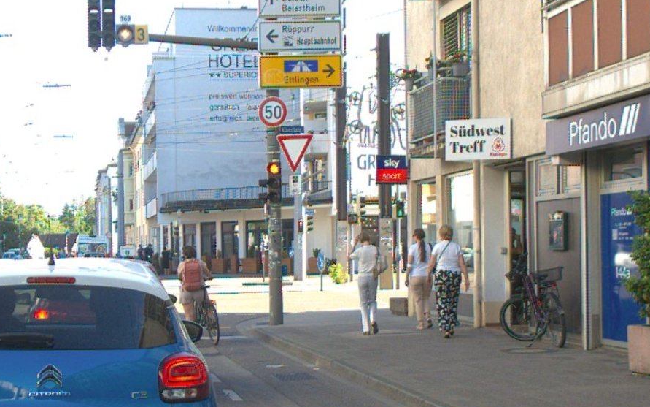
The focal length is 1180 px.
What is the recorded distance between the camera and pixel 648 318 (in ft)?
48.4

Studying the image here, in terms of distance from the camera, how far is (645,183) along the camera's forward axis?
580 inches

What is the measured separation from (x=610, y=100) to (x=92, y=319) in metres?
9.79

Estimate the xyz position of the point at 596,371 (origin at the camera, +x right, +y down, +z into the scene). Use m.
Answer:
(2.97, 1.77, 13.37)

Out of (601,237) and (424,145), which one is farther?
(424,145)

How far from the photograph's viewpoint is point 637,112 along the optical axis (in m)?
13.7

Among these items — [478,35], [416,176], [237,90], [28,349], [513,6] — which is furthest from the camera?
[237,90]

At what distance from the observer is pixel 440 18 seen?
22403 millimetres

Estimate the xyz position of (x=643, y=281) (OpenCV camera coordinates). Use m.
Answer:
(3.28, 0.78, 12.67)

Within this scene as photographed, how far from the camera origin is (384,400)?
1249 centimetres

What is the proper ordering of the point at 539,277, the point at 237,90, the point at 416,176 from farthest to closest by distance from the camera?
the point at 237,90 → the point at 416,176 → the point at 539,277

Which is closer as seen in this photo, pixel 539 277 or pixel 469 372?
pixel 469 372

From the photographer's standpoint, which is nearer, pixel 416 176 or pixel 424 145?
pixel 424 145

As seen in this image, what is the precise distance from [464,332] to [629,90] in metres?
6.74

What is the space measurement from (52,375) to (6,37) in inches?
757

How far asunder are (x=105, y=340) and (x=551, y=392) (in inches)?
286

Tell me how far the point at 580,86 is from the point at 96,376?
10660 millimetres

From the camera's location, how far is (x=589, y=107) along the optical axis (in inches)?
578

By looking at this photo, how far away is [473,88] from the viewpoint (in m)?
20.2

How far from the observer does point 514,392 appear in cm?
1180

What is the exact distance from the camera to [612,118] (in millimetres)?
14389

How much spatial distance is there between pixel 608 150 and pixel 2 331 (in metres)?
11.7

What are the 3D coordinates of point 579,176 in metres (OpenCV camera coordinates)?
(3.44, -0.34, 16.60)
